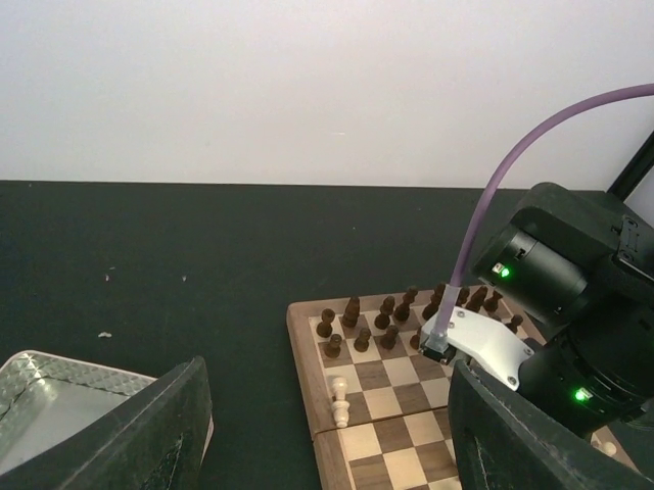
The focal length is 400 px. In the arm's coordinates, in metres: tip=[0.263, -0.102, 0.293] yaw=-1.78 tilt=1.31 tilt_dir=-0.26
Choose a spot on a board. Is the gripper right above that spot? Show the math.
Board: at (399, 387)
Going straight down, the gripper lands: below the image
Gap right in the image ≈ 0.112 m
Gap up in the image ≈ 0.156 m
Image right, in the arm's axes = (cos(yaw), sin(yaw)) = (cos(-1.78), sin(-1.78)) = (-0.208, -0.978)
Image up, in the arm's axes = (-sin(yaw), cos(yaw)) = (0.978, -0.208)
Move = gap right * image right + gap up * image up = 0.112 * (-0.208, -0.978) + 0.156 * (0.978, -0.208) = (0.129, -0.142) m
New position = tip + move = (0.263, -0.102) + (0.129, -0.142) = (0.392, -0.244) m
Length of the move = sqrt(0.129^2 + (-0.142)^2) = 0.192 m
Lined up (within 0.02 m)? 0.192 >= 0.02, so no
